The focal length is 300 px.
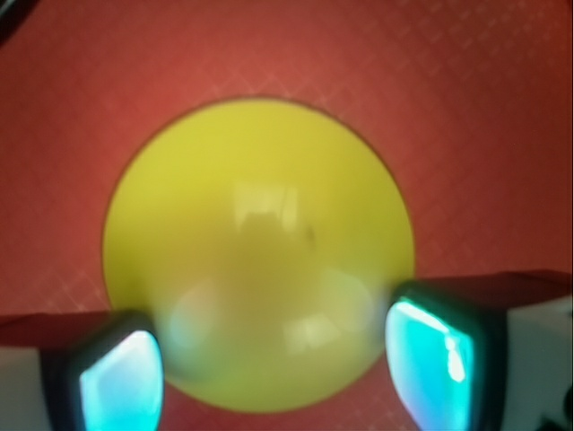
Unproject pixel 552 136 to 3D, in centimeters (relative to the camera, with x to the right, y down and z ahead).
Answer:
(10.9, -3.2, 10.4)

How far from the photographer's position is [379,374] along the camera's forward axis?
10.2 centimetres

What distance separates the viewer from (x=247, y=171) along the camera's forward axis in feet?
0.209

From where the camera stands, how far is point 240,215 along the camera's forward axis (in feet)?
0.210

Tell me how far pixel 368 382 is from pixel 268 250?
0.071m

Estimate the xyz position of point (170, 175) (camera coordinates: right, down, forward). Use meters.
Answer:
(-0.022, -0.009, 0.063)

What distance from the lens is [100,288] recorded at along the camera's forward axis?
0.315 feet

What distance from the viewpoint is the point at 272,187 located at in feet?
0.211

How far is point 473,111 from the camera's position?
10.1 centimetres

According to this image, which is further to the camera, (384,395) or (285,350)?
(384,395)

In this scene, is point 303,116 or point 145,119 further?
point 145,119

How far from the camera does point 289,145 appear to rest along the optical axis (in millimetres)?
64

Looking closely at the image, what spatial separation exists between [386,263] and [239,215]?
3.5cm

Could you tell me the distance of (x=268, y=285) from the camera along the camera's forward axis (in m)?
0.065

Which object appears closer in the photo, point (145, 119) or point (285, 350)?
point (285, 350)

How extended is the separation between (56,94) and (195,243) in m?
0.079

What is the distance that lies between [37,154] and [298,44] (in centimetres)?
9.5

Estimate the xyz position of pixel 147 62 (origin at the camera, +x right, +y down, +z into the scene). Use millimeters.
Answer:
(-41, -52, 94)

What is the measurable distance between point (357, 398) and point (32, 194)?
0.132 m

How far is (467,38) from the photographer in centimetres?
10.1

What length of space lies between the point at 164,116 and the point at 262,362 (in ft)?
0.260
